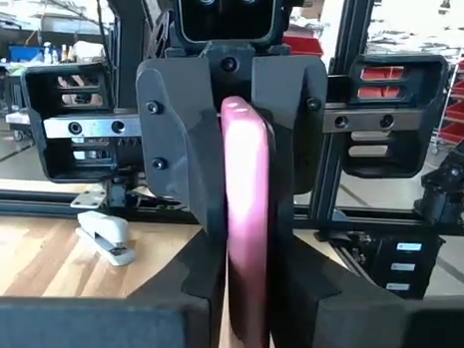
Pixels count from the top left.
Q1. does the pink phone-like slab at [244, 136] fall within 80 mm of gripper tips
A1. yep

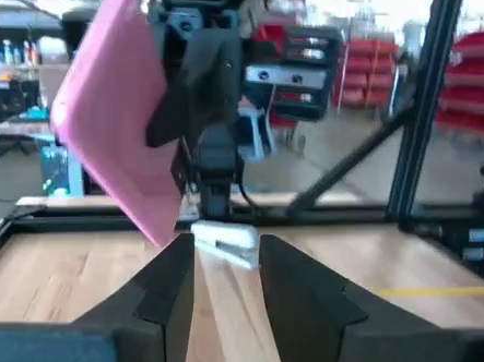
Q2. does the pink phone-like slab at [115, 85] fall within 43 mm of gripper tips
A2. nope

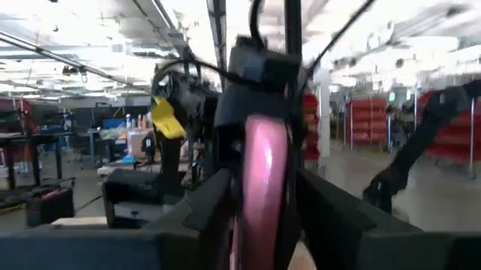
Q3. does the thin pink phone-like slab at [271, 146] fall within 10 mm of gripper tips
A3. nope

